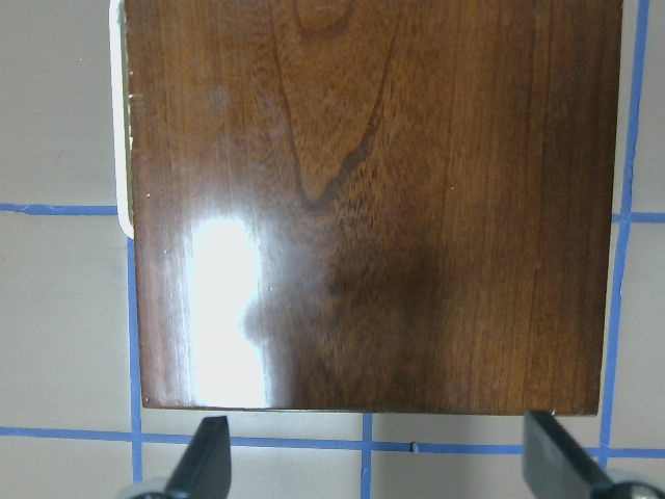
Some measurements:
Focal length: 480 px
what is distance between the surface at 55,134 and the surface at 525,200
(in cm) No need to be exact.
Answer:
44 centimeters
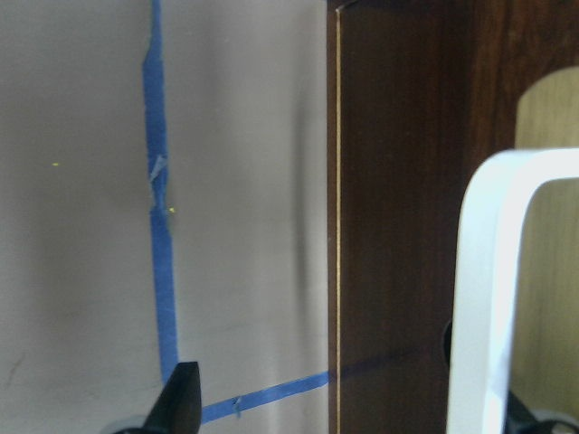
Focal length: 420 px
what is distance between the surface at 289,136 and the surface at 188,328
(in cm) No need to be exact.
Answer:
12 centimeters
